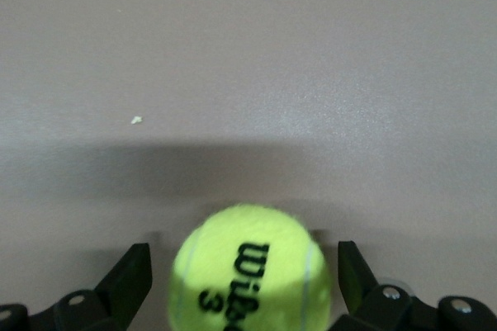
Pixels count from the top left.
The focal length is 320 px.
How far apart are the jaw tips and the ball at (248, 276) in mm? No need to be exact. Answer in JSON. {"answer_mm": 41}
